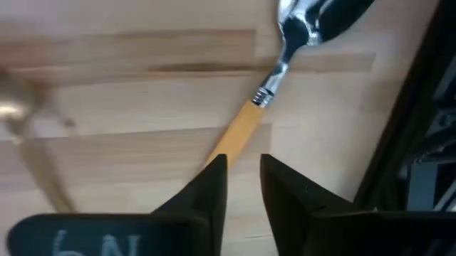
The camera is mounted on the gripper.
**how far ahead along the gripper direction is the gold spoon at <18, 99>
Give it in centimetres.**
2.0 cm

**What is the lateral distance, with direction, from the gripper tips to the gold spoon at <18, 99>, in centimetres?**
11.8 cm to the left

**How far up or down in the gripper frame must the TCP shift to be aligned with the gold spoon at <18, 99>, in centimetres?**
2.7 cm up

